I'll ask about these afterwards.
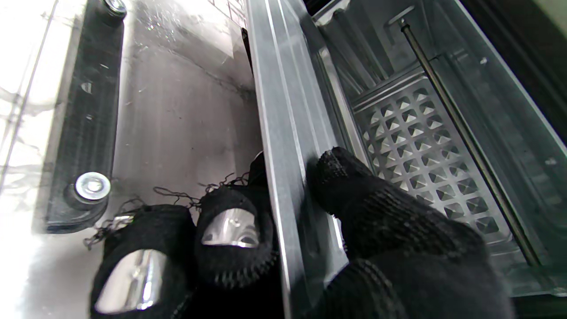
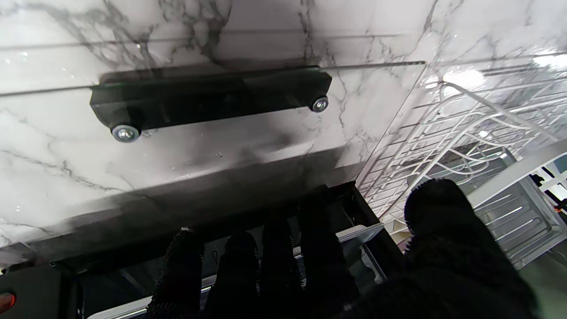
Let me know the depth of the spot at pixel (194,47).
Roughly 12.3 cm
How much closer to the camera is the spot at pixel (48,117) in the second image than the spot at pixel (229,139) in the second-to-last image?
8.0 cm
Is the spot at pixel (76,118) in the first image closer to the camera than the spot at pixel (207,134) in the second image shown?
Yes
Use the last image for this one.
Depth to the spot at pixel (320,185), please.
Roughly 29.4 cm
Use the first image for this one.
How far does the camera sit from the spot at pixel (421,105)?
Roughly 30.2 cm
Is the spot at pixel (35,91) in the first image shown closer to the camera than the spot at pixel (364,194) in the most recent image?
Yes
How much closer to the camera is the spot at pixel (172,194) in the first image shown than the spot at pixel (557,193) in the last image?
92.8 cm
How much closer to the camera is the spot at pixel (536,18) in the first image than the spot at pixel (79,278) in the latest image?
6.7 cm
